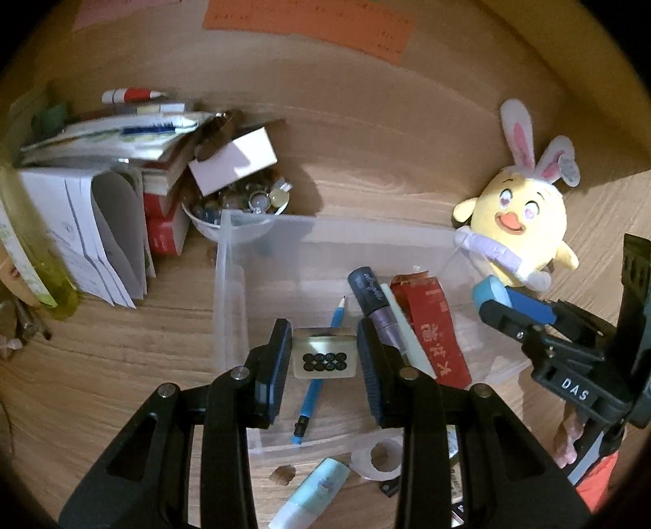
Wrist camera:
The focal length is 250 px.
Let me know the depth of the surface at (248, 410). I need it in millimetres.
About 66 millimetres
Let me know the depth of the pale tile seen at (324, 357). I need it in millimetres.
About 122 millimetres
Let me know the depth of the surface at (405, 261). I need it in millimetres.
About 262 millimetres
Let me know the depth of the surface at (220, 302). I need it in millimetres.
About 124 millimetres
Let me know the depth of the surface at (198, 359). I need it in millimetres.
About 168 millimetres
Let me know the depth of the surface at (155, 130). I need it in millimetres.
About 122 millimetres
